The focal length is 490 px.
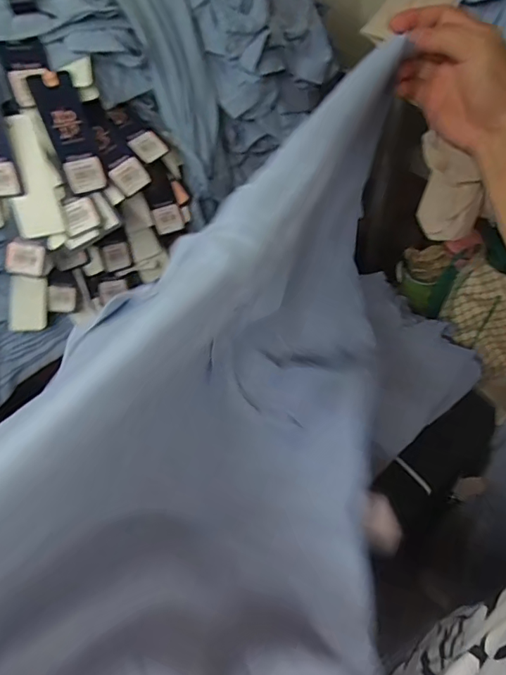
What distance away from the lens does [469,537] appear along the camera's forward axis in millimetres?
890

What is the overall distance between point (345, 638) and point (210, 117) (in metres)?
0.600

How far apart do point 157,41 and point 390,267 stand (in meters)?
0.677

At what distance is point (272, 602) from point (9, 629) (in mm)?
206

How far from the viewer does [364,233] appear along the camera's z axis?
101.8 cm

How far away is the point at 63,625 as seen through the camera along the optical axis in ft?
0.665

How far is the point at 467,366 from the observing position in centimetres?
72.0

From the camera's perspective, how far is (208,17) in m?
0.620

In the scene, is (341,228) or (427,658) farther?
(341,228)

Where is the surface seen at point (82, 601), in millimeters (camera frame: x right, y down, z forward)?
(-73, 114, 214)

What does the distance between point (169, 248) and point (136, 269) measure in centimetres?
5.5

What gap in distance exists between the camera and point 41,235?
0.555 metres

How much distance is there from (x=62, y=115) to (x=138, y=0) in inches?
6.61

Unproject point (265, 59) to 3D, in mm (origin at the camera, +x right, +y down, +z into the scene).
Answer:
(19, -387, 682)

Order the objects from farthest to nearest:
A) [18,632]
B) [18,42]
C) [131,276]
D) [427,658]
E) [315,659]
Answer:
1. [131,276]
2. [18,42]
3. [427,658]
4. [315,659]
5. [18,632]

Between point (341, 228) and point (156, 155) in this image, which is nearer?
point (341, 228)

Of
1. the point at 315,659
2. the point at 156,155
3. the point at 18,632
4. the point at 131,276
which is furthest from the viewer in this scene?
the point at 131,276

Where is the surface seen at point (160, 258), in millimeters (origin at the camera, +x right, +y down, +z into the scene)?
(-128, -109, 684)

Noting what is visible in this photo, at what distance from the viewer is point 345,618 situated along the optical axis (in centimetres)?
33.6

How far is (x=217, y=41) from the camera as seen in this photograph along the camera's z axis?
2.056 ft

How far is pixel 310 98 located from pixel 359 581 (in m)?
0.658

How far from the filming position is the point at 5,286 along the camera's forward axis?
26.72 inches
